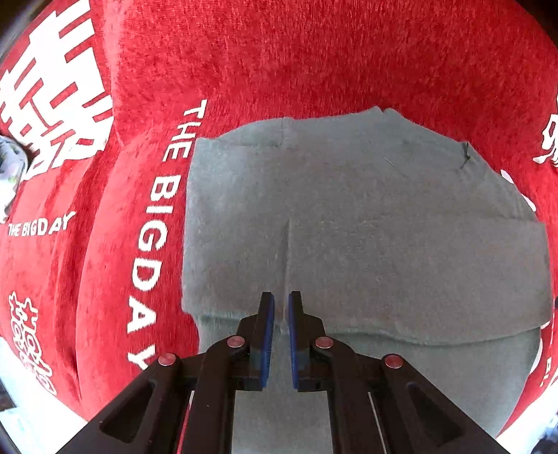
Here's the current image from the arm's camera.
(1) In this picture, how far from the camera is the point at column 357, row 258 in mm? Tell me briefly.
Solution: Depth: 154 mm.
(2) Would the point at column 277, row 179 be farther from the viewpoint than the point at column 252, row 328?
Solution: Yes
(3) The small grey garment at column 371, row 247 — depth in mm? Tell me briefly.
Solution: The depth is 158 mm.
(4) depth check: the point at column 139, row 221 beyond the point at column 427, row 297?
Solution: Yes
(5) How do the point at column 226, row 351 and the point at column 344, row 122 compare, which is closer to the camera? Tell me briefly.
Solution: the point at column 226, row 351
